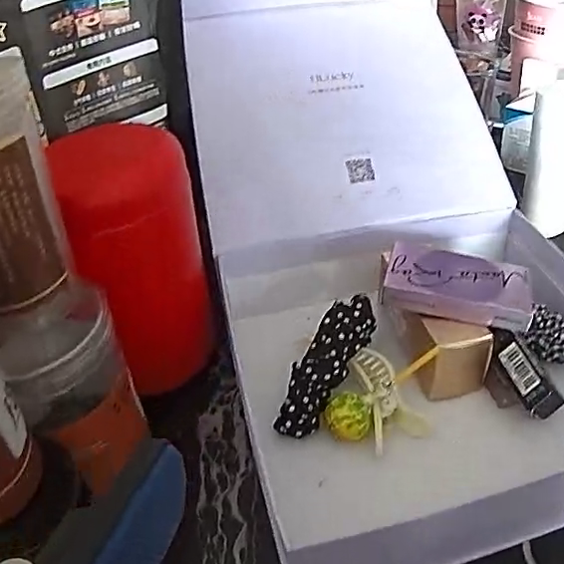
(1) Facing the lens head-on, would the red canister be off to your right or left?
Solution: right
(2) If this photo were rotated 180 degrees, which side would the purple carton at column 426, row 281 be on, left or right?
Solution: left
